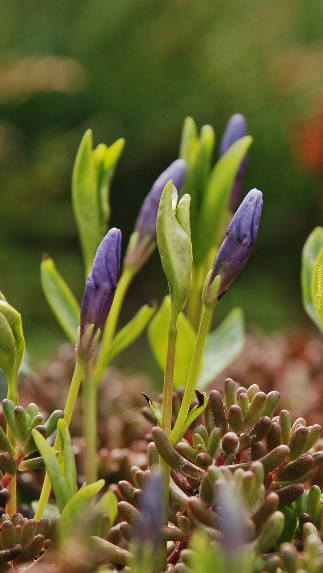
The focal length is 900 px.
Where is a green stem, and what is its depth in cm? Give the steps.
Position in the image: (57, 443)
Opposite edges: (37, 521), (80, 362)
Size in pixels = √((80 - 37)² + (521 - 362)²) = 165 px
Actual size ≈ 2.5 cm
Depth = focal length · actual size / size in pixels = 900 · 2.5 / 165 = 13.6 cm
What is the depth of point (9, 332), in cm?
13.7
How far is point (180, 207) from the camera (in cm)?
13.3
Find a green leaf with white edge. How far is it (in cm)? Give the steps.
Position in the image: (86, 200)
Opposite edges: (85, 132), (87, 274)
Size in pixels = √((87 - 85)² + (274 - 132)²) = 142 px
Actual size ≈ 2.9 cm
Depth = focal length · actual size / size in pixels = 900 · 2.9 / 142 = 18.4 cm
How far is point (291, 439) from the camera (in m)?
0.132
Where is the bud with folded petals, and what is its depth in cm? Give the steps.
Position in the image: (99, 293)
Opposite edges: (83, 360), (115, 228)
Size in pixels = √((115 - 83)² + (360 - 228)²) = 136 px
Actual size ≈ 2.1 cm
Depth = focal length · actual size / size in pixels = 900 · 2.1 / 136 = 13.9 cm
